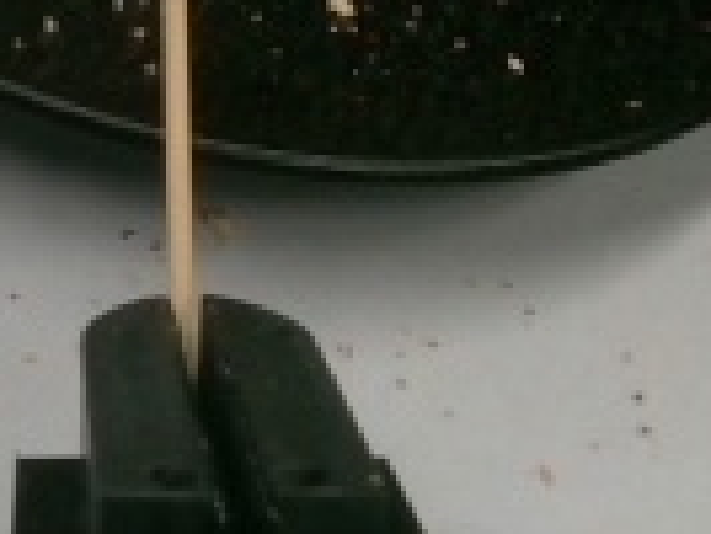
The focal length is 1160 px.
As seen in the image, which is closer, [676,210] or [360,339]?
[360,339]

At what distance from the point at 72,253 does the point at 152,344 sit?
2.79 inches

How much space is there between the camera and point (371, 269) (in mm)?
179

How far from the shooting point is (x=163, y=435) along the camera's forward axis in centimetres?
8.4

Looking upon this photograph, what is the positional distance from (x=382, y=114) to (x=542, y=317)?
0.038 metres

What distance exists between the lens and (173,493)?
0.077 m

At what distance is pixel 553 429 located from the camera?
0.557 feet

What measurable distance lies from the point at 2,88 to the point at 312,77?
0.050 metres

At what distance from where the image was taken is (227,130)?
0.158 metres

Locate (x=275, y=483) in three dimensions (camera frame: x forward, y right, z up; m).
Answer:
(0.079, -0.005, -0.015)

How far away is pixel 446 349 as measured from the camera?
0.568 feet

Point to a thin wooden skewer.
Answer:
(168,13)

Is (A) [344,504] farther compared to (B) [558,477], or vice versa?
(B) [558,477]

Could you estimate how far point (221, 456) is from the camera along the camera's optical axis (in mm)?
90

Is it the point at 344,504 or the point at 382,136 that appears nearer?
the point at 344,504

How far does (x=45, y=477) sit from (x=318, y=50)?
0.373 ft

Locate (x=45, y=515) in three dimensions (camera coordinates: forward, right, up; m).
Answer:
(0.084, -0.023, -0.019)

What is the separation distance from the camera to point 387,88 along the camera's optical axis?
0.596 feet
